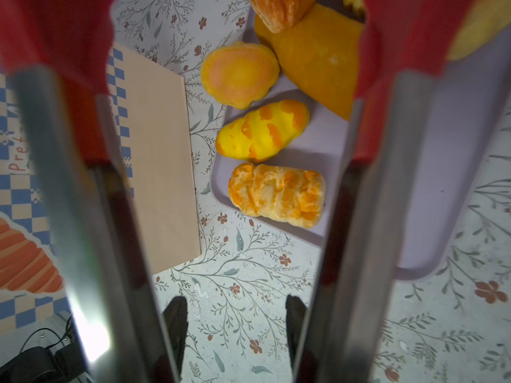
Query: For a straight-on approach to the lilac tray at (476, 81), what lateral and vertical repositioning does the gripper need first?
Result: Pointing the fingers straight at the lilac tray calls for a shift of 0.211 m to the right and 0.080 m up.
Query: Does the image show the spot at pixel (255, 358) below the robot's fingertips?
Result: Yes.
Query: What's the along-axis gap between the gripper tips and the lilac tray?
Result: Looking down the gripper's axis, the fingertips are behind the lilac tray by 0.141 m.
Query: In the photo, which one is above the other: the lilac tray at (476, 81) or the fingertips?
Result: In the photo, the lilac tray at (476, 81) is above the fingertips.
